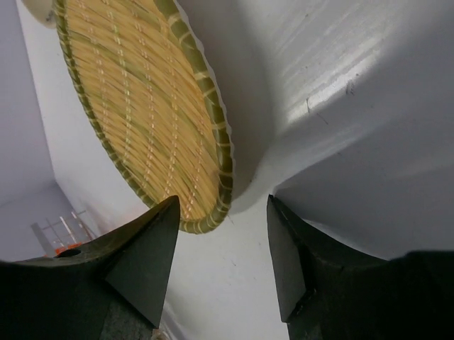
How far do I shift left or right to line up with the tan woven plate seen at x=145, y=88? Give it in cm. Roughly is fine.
The lateral offset of the tan woven plate seen at x=145, y=88 from the gripper fingertips is 5 centimetres left.
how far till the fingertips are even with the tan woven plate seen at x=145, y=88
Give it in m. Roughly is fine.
Counting only the direction the gripper points, the tan woven plate seen at x=145, y=88 is ahead of the jaw tips by 0.07 metres.
